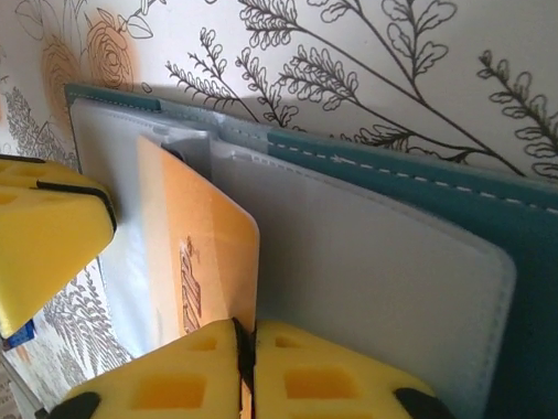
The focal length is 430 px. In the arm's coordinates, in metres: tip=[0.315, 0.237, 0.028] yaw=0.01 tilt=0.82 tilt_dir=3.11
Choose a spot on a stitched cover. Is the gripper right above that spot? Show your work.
Stitched cover: pixel (535, 221)
Where the gripper would land: (297, 304)
Offset right in the picture ~ 0.042 m
Offset up in the picture ~ 0.041 m
Picture right, in the arm's axes = (cos(yaw), sin(yaw)) = (cos(0.01), sin(0.01)) = (1.000, 0.010)
Picture up, in the arm's axes = (-sin(yaw), cos(yaw)) = (-0.010, 1.000)
Move = offset right * picture right + offset up * picture up = 0.042 * (1.000, 0.010) + 0.041 * (-0.010, 1.000) = (0.042, 0.041) m
Target = tip + move = (0.315, 0.237) + (0.042, 0.041) = (0.357, 0.278) m
Length of the move = sqrt(0.042**2 + 0.041**2) = 0.059 m
Lined up (within 0.02 m)? 0.059 >= 0.02, so no
